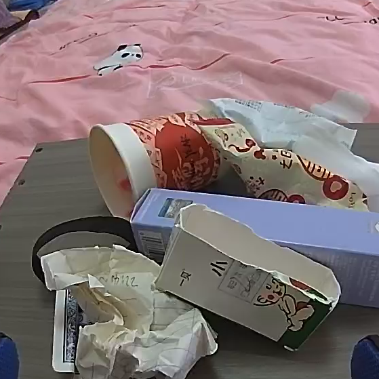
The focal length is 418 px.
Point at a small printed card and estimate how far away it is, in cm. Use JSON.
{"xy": [63, 333], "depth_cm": 21.1}
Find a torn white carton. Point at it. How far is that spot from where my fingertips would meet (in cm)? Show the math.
Where the fingertips would meet: pixel (188, 336), depth ≈ 12.9 cm
Torn white carton: pixel (253, 289), depth ≈ 18.7 cm
Ahead = object depth - fingertip depth = 18.7 - 12.9 = 5.8 cm
Right of the fingertips ≈ 3.0 cm
Down from the fingertips ≈ -0.5 cm
Total distance = √(ahead² + right² + down²) = √(5.8² + 3.0² + (-0.5)²) = 6.5 cm
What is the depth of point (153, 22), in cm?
86.4
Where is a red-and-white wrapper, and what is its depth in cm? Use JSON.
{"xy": [293, 173], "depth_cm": 23.1}
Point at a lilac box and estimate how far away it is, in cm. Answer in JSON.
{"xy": [320, 248], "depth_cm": 19.6}
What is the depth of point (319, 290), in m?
0.186
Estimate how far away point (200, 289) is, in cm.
19.4
